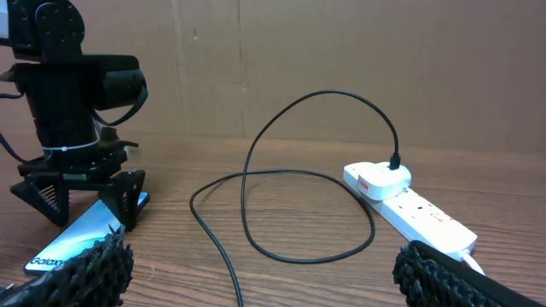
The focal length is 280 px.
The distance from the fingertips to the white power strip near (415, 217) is 306 millimeters.
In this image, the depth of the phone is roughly 359 millimeters.
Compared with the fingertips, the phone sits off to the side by 240 millimeters left.
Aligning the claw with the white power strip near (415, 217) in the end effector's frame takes 178 millimeters right and 143 millimeters down.
